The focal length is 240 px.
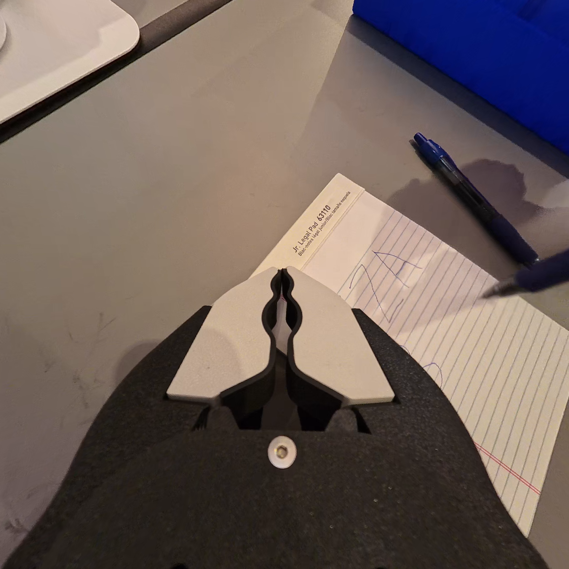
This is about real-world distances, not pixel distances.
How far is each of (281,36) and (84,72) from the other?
0.531ft

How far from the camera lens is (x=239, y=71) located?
19.6 cm

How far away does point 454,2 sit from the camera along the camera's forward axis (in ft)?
0.615

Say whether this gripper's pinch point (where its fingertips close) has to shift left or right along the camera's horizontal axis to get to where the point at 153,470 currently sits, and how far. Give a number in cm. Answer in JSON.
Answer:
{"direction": "left", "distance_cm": 2.4}

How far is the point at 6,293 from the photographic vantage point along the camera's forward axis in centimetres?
13.1

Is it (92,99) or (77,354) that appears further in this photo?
(92,99)

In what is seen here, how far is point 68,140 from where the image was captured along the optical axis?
0.160m

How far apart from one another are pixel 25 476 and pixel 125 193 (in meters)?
0.156

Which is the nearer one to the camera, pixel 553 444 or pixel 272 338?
pixel 272 338

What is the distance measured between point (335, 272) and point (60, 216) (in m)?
0.174

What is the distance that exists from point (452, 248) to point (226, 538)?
20.1 centimetres

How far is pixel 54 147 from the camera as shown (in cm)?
15.8

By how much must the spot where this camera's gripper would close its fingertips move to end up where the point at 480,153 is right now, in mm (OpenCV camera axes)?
(169, -104, 60)

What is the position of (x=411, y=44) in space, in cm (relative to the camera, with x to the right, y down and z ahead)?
(11.9, -22.4, 22.3)

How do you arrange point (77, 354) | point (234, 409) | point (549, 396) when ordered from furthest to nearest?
point (549, 396) → point (77, 354) → point (234, 409)

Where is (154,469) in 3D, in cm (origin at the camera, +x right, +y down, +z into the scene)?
(-2.5, 3.6, 4.6)

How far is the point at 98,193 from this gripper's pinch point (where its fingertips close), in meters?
0.129

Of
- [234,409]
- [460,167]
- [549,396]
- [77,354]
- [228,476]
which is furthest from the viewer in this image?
[460,167]

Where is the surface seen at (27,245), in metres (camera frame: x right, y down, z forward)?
(-0.150, -0.023, 0.139)

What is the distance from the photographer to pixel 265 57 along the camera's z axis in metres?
0.204

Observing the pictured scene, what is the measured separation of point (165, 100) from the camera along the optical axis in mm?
179

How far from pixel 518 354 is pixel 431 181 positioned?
137 mm

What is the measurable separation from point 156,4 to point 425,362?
354 mm

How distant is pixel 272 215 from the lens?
164mm

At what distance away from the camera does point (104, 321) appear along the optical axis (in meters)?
0.133

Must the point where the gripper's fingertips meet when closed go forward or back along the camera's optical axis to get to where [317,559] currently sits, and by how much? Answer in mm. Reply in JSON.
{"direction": "back", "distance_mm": 107}

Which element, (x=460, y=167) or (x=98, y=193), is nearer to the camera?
(x=98, y=193)
